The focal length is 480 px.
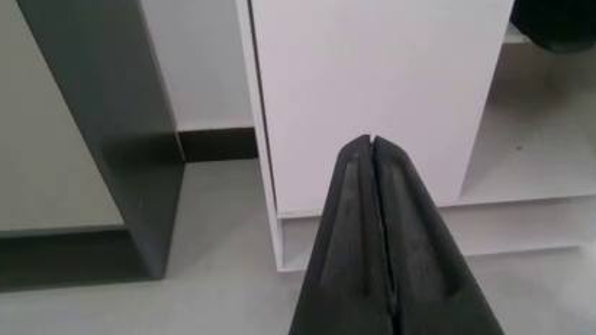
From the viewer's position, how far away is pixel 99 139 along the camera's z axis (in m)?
0.515

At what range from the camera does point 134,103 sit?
629mm

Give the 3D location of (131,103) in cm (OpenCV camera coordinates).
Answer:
(-20.9, -8.0, 61.7)

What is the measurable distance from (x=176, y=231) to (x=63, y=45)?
0.385m

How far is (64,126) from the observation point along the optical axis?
1.599 ft

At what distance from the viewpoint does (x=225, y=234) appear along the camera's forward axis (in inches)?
29.89

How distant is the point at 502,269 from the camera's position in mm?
693

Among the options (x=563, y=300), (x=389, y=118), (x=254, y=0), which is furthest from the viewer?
(x=563, y=300)

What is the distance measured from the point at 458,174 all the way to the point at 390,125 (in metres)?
0.128

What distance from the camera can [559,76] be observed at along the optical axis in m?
0.747

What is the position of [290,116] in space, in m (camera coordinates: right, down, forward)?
(-0.007, -0.052, 0.493)

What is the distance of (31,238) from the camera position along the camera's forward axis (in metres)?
0.677

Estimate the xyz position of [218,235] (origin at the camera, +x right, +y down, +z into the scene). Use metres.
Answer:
(-0.125, 0.107, 0.758)

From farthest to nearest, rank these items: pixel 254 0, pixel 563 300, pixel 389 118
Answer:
1. pixel 563 300
2. pixel 389 118
3. pixel 254 0

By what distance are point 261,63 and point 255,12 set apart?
50 mm

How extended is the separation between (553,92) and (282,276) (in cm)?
51.9

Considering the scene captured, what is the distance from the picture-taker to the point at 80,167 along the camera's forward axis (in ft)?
1.732

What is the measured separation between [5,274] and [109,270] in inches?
5.62

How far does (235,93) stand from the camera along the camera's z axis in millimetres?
793

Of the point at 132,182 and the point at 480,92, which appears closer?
the point at 480,92

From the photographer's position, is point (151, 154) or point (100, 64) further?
point (151, 154)

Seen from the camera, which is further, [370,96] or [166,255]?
[166,255]

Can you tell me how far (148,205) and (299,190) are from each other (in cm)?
22.4
